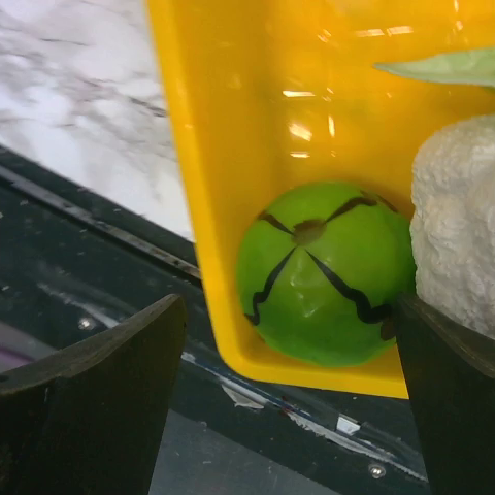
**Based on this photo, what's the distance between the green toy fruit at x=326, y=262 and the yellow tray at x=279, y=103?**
92 mm

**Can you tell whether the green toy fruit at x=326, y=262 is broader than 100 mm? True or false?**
False

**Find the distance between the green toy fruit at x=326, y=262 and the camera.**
141 mm

